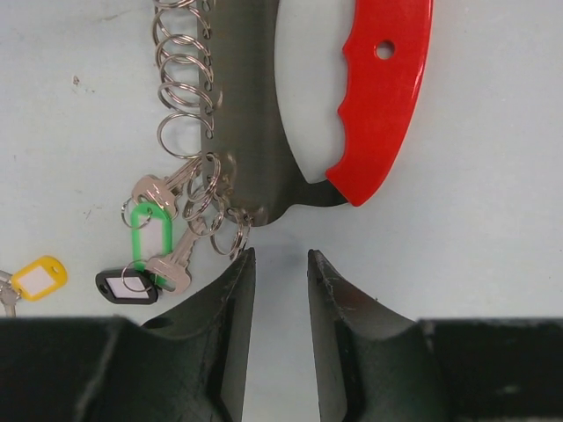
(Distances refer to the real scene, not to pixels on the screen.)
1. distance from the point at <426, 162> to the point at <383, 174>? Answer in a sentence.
A string stretched from the point at <426, 162> to the point at <383, 174> would measure 1.7 cm.
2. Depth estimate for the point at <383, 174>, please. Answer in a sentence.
The distance between the camera and the point at <383, 174> comes out to 13.4 cm.
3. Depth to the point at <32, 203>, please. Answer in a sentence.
From where the picture was taken, the point at <32, 203> is about 20.1 cm away.
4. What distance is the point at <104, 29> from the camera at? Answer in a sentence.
Seen from the camera, the point at <104, 29> lies at a depth of 15.3 cm.
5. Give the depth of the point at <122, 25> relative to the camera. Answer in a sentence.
Along the camera's viewing axis, the point at <122, 25> is 15.0 cm out.
